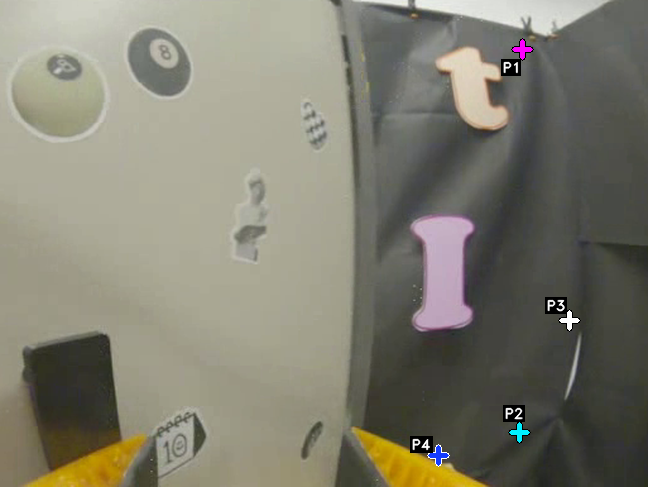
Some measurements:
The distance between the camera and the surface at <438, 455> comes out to 94.2 centimeters.
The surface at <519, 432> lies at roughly 93.1 centimeters from the camera.
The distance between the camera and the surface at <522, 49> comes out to 93.7 centimeters.
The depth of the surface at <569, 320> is 92.7 centimeters.
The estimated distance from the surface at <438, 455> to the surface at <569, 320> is 54.3 centimeters.
